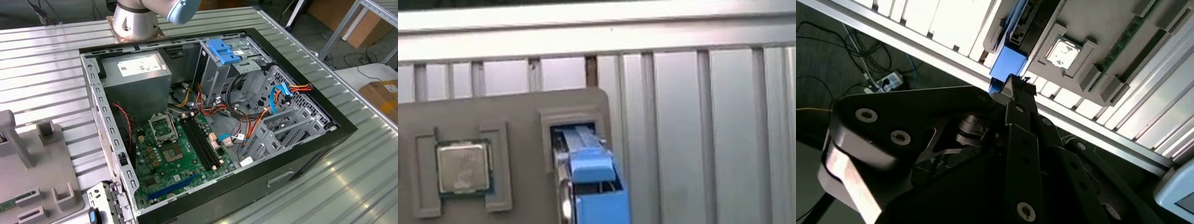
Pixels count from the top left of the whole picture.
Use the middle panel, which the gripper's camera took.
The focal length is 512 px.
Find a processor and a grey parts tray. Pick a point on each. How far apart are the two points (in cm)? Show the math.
Processor: pixel (461, 168), depth ≈ 33.1 cm
Grey parts tray: pixel (522, 127), depth ≈ 34.5 cm
Gap in the image plane ≈ 4.6 cm
Depth gap = 34.5 - 33.1 = 1.4 cm
Distance = sqrt(gap in the image plane^2 + depth gap^2) = sqrt(4.6^2 + 1.4^2) = 4.8 cm
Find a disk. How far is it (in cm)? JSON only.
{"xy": [590, 176], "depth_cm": 19.4}
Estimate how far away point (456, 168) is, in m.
0.331
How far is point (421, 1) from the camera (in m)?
1.169
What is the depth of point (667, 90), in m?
0.357
